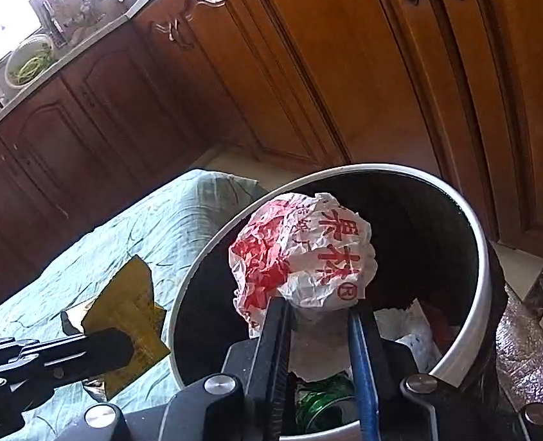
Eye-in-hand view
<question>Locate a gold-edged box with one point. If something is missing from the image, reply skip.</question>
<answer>skip</answer>
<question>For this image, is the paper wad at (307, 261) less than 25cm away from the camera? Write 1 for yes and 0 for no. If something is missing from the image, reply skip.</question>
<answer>1.</answer>
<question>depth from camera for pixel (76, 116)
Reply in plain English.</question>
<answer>Judging by eye, pixel (76, 116) is 143cm from the camera.</answer>
